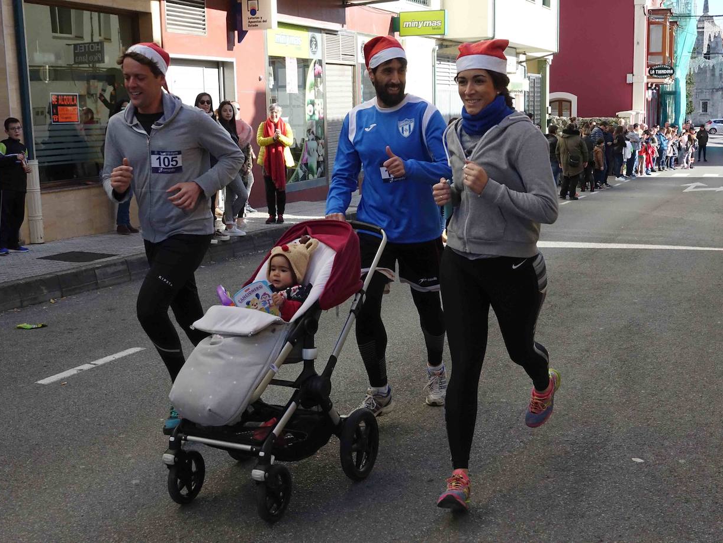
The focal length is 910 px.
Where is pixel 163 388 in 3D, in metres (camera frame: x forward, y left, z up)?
(5.80, 1.26, -0.74)

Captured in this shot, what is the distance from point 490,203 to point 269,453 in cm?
137

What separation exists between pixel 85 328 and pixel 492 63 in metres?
5.12

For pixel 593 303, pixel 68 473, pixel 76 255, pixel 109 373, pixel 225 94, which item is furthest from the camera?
pixel 225 94

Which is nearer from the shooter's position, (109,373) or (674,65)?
(109,373)

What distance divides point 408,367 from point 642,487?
229 centimetres

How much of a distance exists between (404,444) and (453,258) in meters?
1.21

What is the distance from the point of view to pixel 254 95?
1694 centimetres

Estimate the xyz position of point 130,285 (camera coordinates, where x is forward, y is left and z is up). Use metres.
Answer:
(10.03, 2.54, -0.15)

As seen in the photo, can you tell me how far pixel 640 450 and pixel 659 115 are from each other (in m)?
61.0

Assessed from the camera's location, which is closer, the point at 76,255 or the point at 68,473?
the point at 68,473

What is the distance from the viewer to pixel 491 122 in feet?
12.5

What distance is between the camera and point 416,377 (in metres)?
5.91

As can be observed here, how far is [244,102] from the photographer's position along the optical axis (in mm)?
16671

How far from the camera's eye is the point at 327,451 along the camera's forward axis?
4604 mm

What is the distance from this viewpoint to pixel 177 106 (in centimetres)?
461

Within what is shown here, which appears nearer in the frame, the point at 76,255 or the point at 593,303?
the point at 593,303

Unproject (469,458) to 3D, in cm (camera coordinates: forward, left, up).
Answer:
(420, -49, -86)

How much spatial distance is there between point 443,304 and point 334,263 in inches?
20.6

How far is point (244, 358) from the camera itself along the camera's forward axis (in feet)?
12.2

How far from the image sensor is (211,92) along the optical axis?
16.0 meters

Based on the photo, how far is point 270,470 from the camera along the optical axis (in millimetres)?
3679

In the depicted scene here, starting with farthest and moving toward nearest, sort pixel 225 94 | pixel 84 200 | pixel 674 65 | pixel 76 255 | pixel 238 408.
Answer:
pixel 674 65 > pixel 225 94 > pixel 84 200 > pixel 76 255 > pixel 238 408
